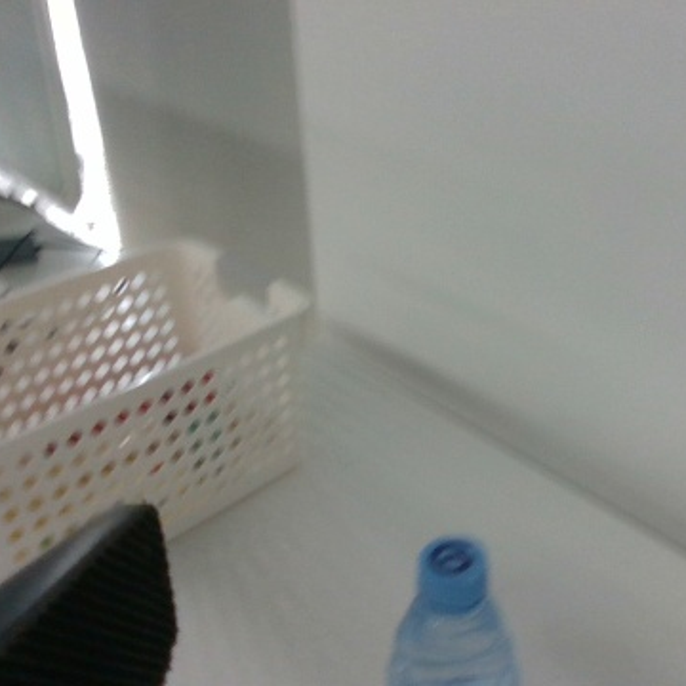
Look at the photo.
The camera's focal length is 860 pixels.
What planar move lines the claw up with the bottle located at column 454, row 641, no forward motion? Roughly is fine. Answer: Shift it 0 centimetres to the left and 19 centimetres down.
Please estimate how far the blue cap located at column 454, row 563 lies ahead of the gripper tips along its pointing axis. Roughly is fine. Answer: 23 centimetres in the pointing direction.
What's the along-axis gap between the gripper tips and the bottle located at column 454, row 641? Roughly is fine. Answer: Looks like 22 centimetres.
